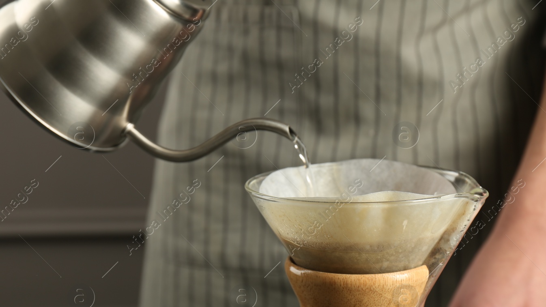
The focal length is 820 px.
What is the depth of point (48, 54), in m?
0.488
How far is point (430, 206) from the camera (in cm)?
40.8
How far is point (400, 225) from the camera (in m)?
0.408
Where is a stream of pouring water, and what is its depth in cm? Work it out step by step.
Position in the image: (306, 166)
Opposite edges: (296, 135), (314, 196)
Span in the image = sqrt((314 - 296)^2 + (196 - 135)^2) = 64 px
Physical span: about 3.7 cm
Depth = focal length * physical span / span in the image = 820 * 3.7 / 64 = 47.4 cm
